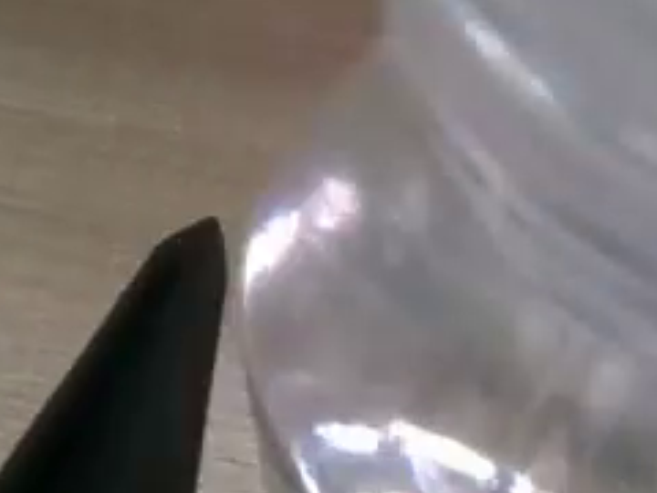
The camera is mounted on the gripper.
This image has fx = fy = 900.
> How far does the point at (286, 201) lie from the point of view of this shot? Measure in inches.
Approximately 8.6 in
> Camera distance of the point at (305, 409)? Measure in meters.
Approximately 0.188 m
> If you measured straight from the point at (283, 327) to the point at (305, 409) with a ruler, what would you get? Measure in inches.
Approximately 0.8 in
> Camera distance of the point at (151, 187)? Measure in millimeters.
Approximately 219 mm
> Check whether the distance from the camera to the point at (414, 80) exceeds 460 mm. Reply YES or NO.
NO
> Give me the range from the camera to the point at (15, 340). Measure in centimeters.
Approximately 20.0 cm
